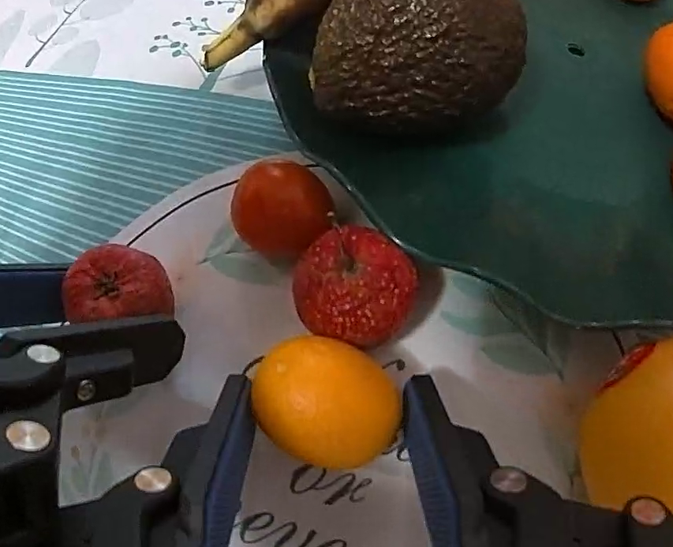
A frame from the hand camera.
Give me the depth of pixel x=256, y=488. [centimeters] I'd say 12.3 centimeters.
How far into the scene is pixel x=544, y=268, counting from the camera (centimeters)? Depth: 12.0 centimeters.
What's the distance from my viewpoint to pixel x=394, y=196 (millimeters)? It's roughly 129 millimeters from the lens.
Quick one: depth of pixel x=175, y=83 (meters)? 0.187 meters or so.
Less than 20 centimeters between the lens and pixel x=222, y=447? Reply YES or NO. YES.
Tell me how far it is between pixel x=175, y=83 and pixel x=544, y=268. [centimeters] roughly 16.2 centimeters
